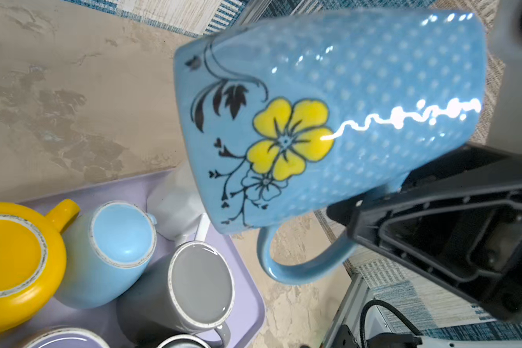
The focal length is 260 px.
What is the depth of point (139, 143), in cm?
41.2
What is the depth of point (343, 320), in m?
0.576
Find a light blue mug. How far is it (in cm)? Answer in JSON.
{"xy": [322, 102], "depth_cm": 8.4}
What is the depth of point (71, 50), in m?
0.402
